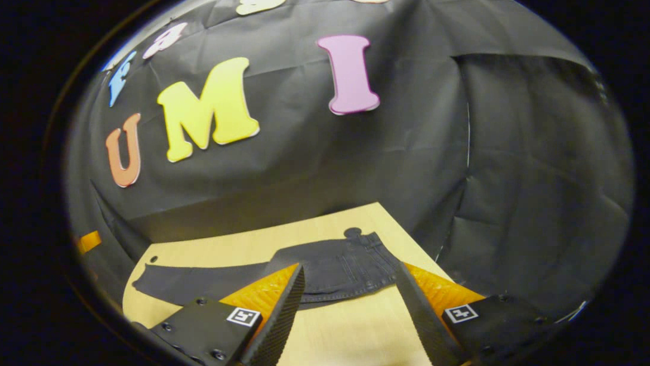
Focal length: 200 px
distance between the point at <231, 216> and the point at <237, 305> (cm) = 60.6
distance between the point at <233, 109> and the point at <289, 182> (cm) = 32.1
distance between the point at <267, 254> and the point at <283, 209> (cm) = 19.1
depth gap the point at <289, 182> vs the point at <360, 246> (cm) = 17.6
the point at <237, 305> distance to camera (cm) = 7.6
